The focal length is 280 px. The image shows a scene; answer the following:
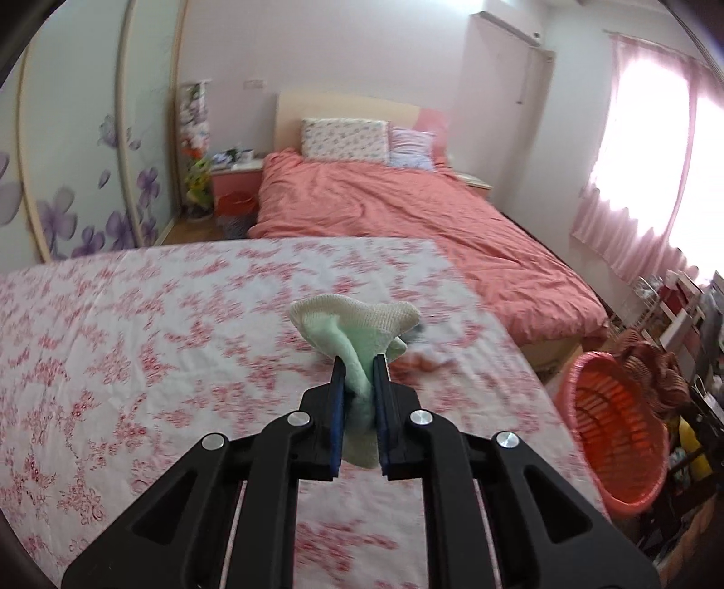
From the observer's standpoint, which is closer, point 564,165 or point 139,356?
point 139,356

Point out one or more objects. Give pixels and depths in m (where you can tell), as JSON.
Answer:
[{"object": "basket", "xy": [612, 435]}, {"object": "pale green sock", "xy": [357, 329], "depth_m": 0.128}, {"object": "cloth", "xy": [653, 367]}, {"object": "floral-sheeted table", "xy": [135, 345], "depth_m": 0.228}]

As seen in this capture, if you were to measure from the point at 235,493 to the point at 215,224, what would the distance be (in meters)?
2.285

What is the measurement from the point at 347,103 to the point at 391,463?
7.787 feet

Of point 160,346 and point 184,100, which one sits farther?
point 184,100

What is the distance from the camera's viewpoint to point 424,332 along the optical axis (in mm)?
315

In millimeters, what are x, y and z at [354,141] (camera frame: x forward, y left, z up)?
(1892, 54, 1154)

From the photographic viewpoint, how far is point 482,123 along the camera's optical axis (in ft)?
7.374

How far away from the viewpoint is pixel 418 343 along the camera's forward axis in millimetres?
300

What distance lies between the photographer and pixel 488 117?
86.85 inches

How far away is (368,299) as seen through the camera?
34.6 cm

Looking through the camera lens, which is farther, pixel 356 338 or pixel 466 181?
pixel 466 181

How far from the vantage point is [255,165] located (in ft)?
5.867

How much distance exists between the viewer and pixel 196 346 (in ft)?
0.816

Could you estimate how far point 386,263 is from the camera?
420 millimetres

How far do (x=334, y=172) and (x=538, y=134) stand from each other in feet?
7.743

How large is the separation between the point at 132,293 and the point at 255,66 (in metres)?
2.208

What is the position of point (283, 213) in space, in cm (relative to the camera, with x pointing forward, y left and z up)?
(114.4, 33.9, 35.2)
